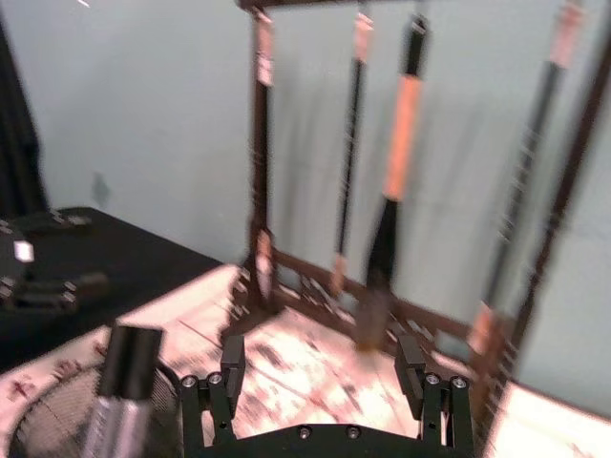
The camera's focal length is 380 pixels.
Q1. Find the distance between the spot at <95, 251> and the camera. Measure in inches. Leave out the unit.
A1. 23.2

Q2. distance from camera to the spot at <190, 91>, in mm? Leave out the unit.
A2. 526

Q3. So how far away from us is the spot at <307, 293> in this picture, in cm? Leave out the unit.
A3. 37.4

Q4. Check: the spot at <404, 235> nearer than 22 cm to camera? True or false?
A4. false

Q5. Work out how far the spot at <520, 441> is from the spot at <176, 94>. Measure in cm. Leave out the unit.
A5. 57.2

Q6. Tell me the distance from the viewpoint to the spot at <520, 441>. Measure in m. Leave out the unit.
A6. 0.311

